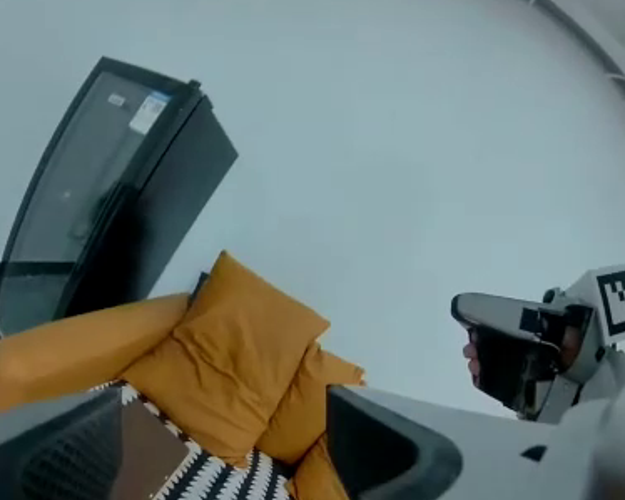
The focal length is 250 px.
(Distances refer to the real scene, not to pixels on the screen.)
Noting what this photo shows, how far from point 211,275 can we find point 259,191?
351mm

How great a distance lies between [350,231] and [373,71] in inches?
24.46

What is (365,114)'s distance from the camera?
887 mm

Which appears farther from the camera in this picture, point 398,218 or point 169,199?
point 398,218

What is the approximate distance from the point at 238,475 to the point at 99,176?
0.814m

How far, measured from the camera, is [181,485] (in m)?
0.326

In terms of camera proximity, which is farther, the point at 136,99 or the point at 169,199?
the point at 169,199

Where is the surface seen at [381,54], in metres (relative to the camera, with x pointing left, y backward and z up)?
(-0.317, -0.896, 0.749)

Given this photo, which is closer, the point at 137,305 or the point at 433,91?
the point at 137,305

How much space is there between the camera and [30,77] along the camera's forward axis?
0.407m

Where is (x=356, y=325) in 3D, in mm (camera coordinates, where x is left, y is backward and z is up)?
(-158, -871, -252)

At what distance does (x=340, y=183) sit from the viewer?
2.888 feet

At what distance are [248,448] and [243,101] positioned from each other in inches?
45.34

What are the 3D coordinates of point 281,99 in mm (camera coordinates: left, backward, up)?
(85, -881, 563)

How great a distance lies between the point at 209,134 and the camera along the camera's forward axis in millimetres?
626

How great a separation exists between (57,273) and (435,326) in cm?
119.4

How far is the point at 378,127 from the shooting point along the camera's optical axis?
2.909 feet

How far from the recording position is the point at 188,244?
863 mm

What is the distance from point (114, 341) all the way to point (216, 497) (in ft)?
1.291

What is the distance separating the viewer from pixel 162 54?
0.854 meters

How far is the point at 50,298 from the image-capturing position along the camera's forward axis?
1.421ft
